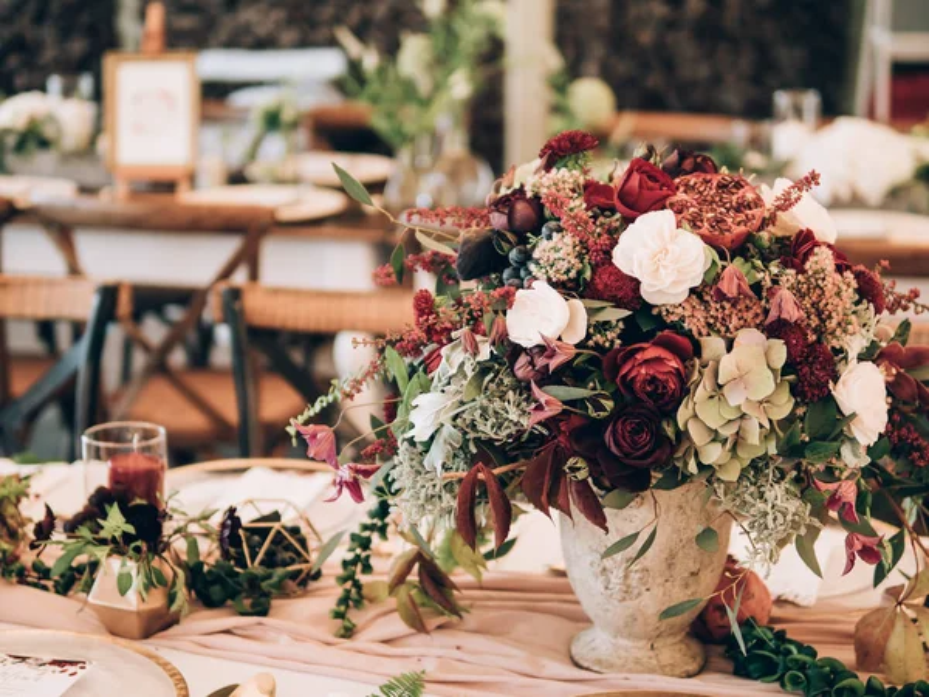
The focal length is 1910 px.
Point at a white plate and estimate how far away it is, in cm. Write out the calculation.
Location: (276, 199)
Edge pixels: (185, 194), (347, 205)
Apparent size = √((347 − 185)² + (205 − 194)²) = 162 px
Actual size ≈ 33.0 cm
Distance from the camera = focal length × actual size / apparent size = 1910 × 33.0 / 162 = 389.1 cm
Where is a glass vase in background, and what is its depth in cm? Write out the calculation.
Location: (460, 166)
Edge pixels: (448, 115), (469, 205)
Apparent size = √((469 − 448)² + (205 − 115)²) = 92 px
Actual size ≈ 19.5 cm
Distance from the camera = focal length × actual size / apparent size = 1910 × 19.5 / 92 = 404.8 cm
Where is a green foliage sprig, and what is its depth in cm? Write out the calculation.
Location: (359, 563)
Edge pixels: (336, 635), (383, 490)
Apparent size = √((383 − 336)² + (635 − 490)²) = 152 px
Actual size ≈ 14.4 cm
Distance from the camera = focal length × actual size / apparent size = 1910 × 14.4 / 152 = 180.9 cm
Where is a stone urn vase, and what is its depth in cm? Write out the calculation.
Location: (644, 583)
Edge pixels: (615, 671), (675, 490)
Apparent size = √((675 − 615)² + (671 − 490)²) = 191 px
Actual size ≈ 16.6 cm
Distance from the camera = focal length × actual size / apparent size = 1910 × 16.6 / 191 = 166.0 cm
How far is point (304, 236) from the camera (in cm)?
380.7
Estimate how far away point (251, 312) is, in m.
2.656
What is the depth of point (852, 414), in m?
1.549
